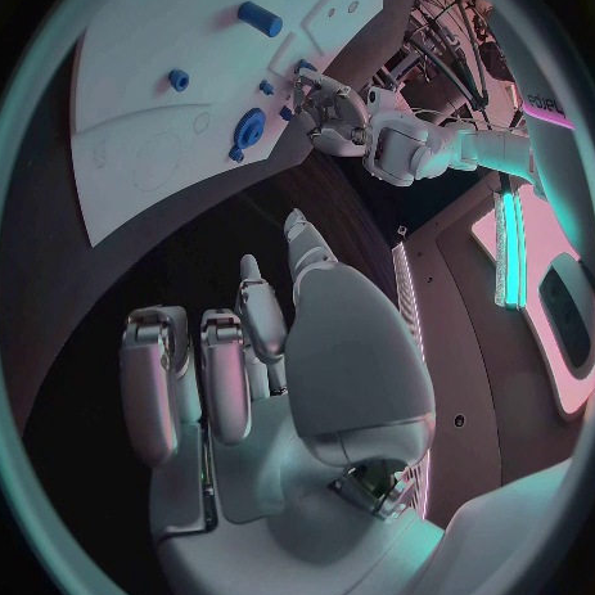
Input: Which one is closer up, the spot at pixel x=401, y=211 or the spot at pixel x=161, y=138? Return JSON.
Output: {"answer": "spot at pixel x=161, y=138"}
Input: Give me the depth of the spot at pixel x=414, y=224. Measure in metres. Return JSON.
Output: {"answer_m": 2.31}
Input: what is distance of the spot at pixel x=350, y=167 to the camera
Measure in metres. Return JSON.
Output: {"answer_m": 2.21}
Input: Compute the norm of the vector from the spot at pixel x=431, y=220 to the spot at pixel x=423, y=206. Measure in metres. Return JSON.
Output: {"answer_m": 0.22}
